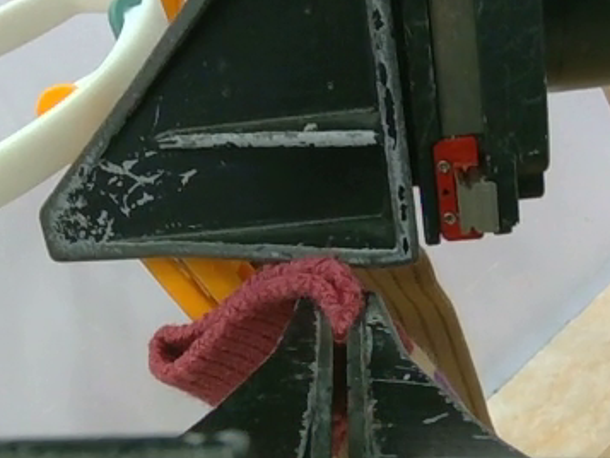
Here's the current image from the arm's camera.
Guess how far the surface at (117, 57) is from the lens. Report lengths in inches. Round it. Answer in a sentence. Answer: The distance from the camera to the surface at (117, 57) is 6 inches.
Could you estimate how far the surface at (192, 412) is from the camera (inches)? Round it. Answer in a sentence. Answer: The z-distance from the camera to the surface at (192, 412) is 23 inches.
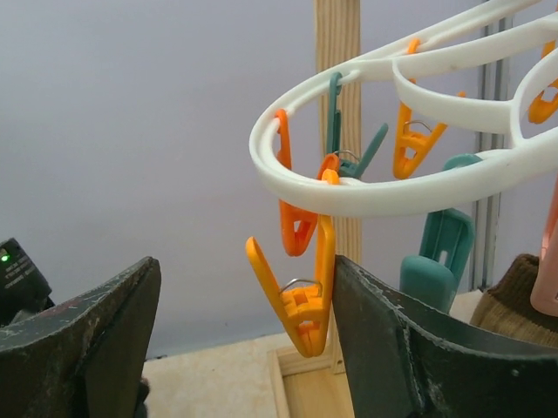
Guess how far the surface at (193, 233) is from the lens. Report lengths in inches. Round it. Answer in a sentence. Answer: The distance from the camera to the surface at (193, 233) is 26 inches.
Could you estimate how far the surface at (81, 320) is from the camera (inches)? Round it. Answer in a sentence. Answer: The z-distance from the camera to the surface at (81, 320) is 3 inches.
